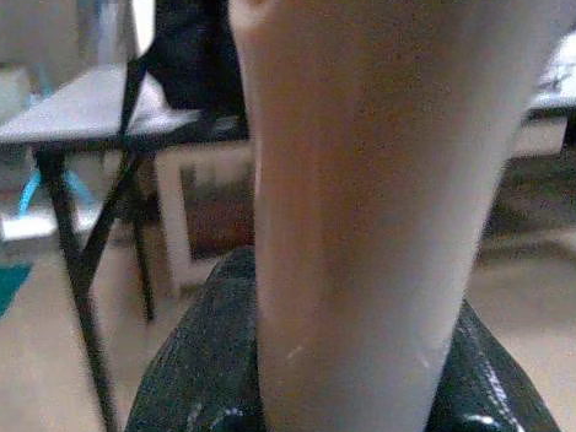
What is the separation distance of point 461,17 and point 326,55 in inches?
0.47

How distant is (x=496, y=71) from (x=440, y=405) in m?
0.036

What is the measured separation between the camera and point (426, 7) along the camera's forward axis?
4.3 centimetres

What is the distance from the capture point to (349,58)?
0.045 m

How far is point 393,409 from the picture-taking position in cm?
5.7

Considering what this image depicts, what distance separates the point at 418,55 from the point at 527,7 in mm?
11

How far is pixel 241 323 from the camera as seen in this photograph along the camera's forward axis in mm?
62

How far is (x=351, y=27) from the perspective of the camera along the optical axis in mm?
44

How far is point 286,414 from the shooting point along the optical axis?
0.061 m

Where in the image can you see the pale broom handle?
(355, 184)

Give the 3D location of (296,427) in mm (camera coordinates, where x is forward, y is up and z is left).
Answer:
(60, -25, -1)

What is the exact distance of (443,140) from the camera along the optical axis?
4.8 centimetres

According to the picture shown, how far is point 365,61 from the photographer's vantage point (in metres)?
0.045

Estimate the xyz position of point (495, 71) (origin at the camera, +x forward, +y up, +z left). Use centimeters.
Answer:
(4.7, 1.3, -1.9)
